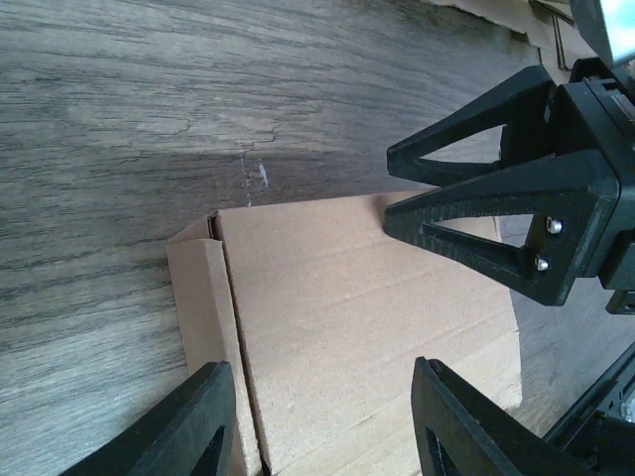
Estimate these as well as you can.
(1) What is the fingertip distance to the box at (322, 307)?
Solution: 2.1 in
